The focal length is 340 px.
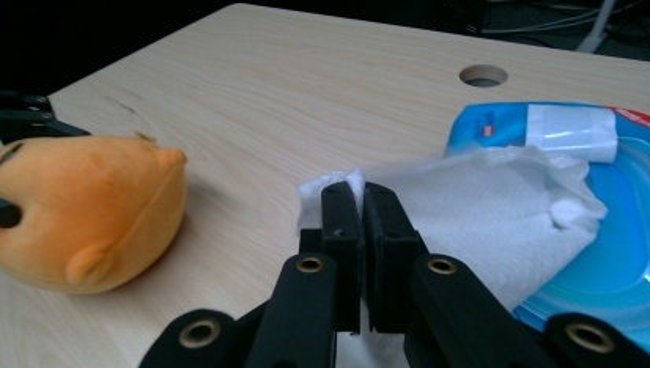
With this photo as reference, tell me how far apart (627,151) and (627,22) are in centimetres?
210.8

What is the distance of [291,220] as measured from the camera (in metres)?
0.27

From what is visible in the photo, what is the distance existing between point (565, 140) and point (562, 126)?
1.0 centimetres

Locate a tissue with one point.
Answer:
[493, 208]

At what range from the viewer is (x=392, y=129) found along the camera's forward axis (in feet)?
1.10

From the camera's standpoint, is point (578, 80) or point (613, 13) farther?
point (613, 13)

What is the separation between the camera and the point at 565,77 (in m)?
0.35

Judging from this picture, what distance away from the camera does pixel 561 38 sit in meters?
1.72

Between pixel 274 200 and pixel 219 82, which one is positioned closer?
pixel 274 200

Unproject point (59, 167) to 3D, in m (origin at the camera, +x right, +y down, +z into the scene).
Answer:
(-0.163, -0.010, 0.205)

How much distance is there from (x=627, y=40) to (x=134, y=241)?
83.51 inches

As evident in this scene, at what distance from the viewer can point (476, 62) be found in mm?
397

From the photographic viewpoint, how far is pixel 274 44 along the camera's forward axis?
0.52 m

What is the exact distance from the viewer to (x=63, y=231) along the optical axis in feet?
0.65

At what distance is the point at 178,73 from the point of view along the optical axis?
50.8cm

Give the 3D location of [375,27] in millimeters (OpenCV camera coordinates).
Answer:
(74, -232, 506)

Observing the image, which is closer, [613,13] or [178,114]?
[178,114]

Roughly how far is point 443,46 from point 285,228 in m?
0.32
